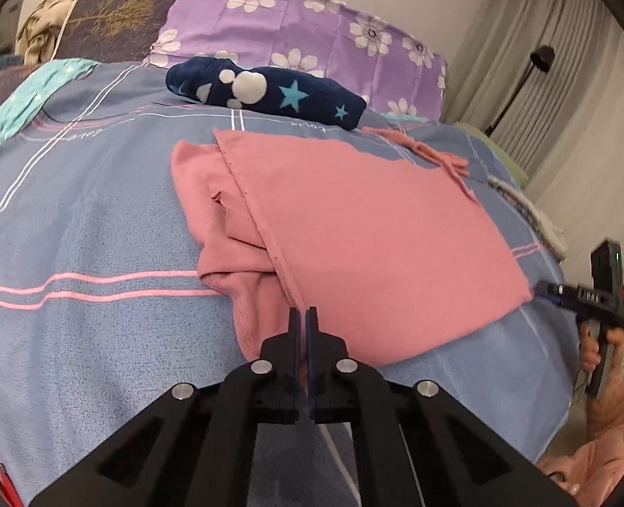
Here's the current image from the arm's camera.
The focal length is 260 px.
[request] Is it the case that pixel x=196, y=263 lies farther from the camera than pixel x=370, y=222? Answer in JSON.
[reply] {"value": false}
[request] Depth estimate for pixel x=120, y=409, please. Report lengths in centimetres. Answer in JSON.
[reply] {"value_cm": 8.5}
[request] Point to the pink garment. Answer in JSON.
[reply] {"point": [363, 245]}
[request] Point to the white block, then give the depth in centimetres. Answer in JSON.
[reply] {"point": null, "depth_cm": null}
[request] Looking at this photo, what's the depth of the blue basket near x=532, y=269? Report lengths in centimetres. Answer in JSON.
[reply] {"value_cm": null}
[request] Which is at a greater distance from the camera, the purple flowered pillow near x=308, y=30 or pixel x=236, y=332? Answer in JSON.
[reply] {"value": "purple flowered pillow near x=308, y=30"}
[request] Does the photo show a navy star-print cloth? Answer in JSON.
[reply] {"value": true}
